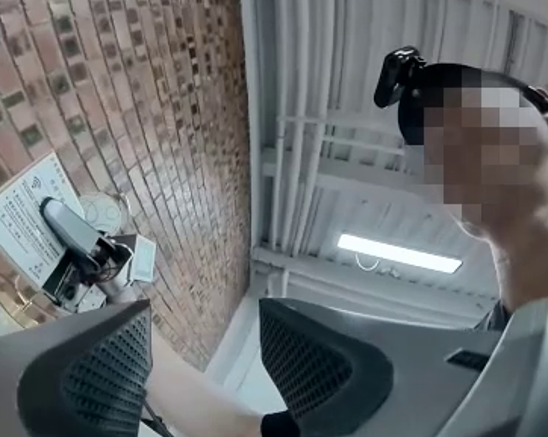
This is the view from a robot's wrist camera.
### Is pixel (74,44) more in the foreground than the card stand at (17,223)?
no

